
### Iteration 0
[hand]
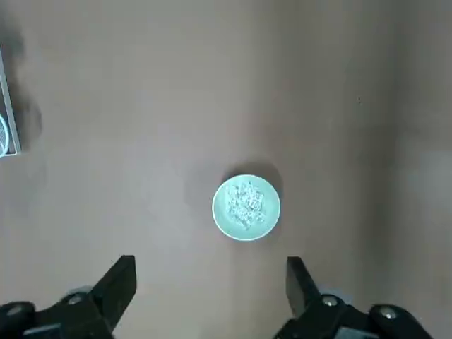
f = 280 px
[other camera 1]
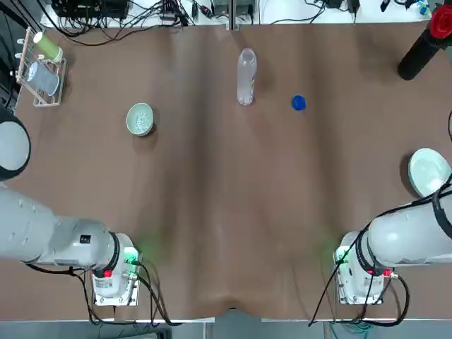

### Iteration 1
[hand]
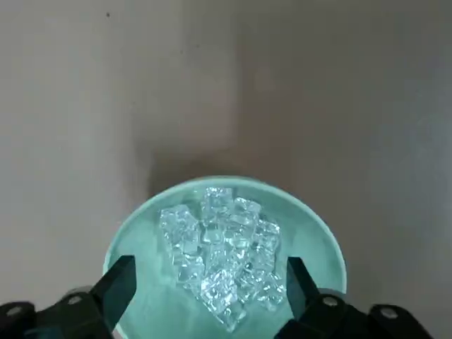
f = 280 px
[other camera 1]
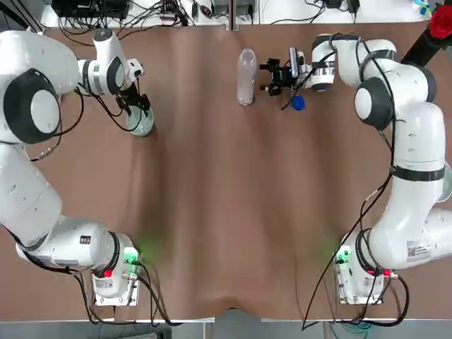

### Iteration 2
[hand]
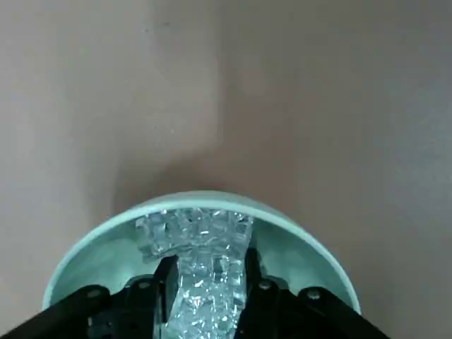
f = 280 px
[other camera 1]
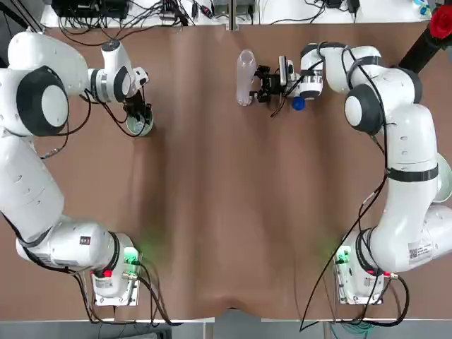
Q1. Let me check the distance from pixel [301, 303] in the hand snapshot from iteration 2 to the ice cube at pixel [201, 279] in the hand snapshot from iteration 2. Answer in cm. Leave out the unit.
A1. 6.6

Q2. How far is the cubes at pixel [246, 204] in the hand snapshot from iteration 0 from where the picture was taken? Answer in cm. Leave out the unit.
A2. 57.6

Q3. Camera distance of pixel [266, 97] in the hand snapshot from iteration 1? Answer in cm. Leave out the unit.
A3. 17.4

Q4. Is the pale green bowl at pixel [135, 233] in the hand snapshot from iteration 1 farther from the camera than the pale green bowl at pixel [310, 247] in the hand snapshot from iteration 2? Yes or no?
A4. yes

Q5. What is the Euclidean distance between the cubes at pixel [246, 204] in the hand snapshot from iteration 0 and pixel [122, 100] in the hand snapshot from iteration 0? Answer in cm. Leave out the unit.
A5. 33.5

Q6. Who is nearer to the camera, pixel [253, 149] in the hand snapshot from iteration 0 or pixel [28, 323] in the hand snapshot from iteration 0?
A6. pixel [28, 323] in the hand snapshot from iteration 0

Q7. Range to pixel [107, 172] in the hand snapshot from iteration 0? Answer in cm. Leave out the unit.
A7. 58.2

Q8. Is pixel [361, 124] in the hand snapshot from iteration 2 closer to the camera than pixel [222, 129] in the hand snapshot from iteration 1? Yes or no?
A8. yes

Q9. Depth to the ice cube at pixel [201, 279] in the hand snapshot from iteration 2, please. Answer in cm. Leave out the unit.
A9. 15.1

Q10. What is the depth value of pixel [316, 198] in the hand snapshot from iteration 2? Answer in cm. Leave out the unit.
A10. 15.3

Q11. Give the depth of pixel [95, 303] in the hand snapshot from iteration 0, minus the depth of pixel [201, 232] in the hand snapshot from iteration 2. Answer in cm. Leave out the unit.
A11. -4.1

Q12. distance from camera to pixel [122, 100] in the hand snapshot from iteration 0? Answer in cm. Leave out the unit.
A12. 56.2

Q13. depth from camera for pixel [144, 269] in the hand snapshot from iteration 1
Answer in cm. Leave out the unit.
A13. 17.7

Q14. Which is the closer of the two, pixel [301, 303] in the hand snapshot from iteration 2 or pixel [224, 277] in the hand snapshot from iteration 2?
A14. pixel [301, 303] in the hand snapshot from iteration 2

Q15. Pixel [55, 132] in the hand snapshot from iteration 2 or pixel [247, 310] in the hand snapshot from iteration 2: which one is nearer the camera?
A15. pixel [247, 310] in the hand snapshot from iteration 2

